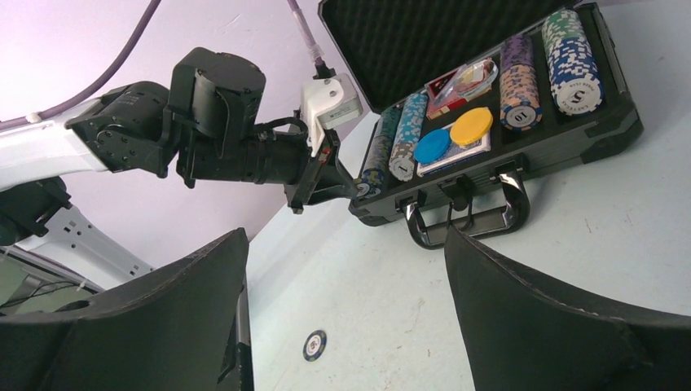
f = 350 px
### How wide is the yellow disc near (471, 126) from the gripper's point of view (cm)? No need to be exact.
5 cm

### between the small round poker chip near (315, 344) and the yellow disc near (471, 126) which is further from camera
The small round poker chip

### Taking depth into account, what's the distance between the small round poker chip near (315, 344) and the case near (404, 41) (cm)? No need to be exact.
46 cm

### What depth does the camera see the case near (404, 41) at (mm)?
543 mm

